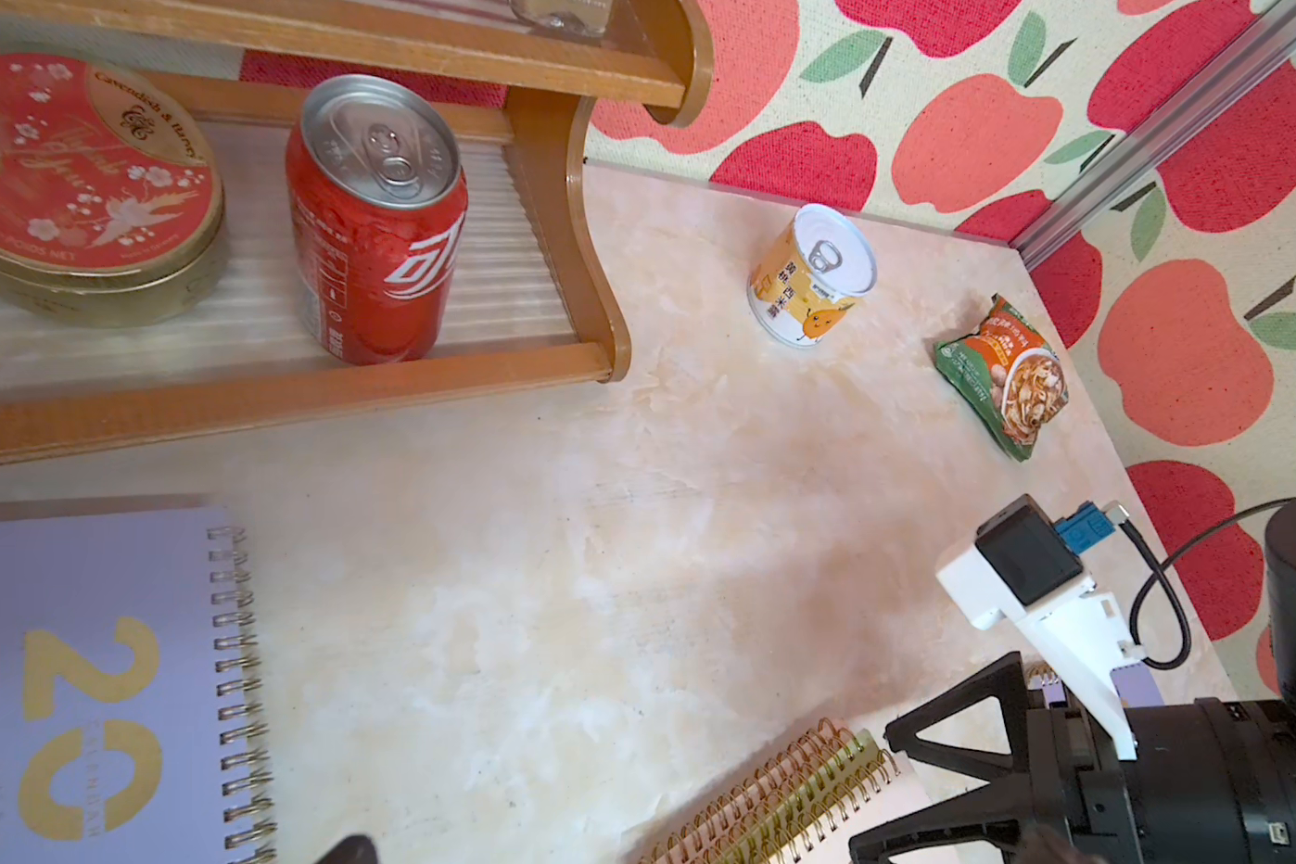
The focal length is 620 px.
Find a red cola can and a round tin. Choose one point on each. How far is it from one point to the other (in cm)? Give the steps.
Red cola can: pixel (374, 169), depth ~ 22.6 cm
Round tin: pixel (52, 165), depth ~ 24.4 cm
Offset in the image plane ~ 13.6 cm
Depth offset = 24.4 - 22.6 = 1.8 cm
Straight-line distance = sqrt(offset in the image plane**2 + depth offset**2) = sqrt(13.6**2 + 1.8**2) = 13.7 cm
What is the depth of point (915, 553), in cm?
45.2
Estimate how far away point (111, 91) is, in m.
0.260
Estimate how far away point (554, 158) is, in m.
0.361
